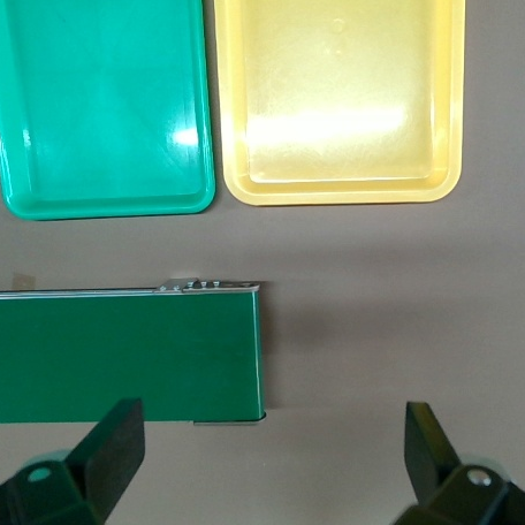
how much left or right till im lined up with the yellow tray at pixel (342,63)
1. 5.3 centimeters left 2. 5.3 centimeters right
=> 2
The yellow tray — how far ahead of the fingertips along the approach axis?
1. 103.2 centimeters 2. 61.6 centimeters 3. 36.8 centimeters
=> 3
Quick one: in the hand's frame, is the yellow tray up or down from the tool line, and how far?
1. 23.0 centimeters down 2. 23.0 centimeters up
=> 2
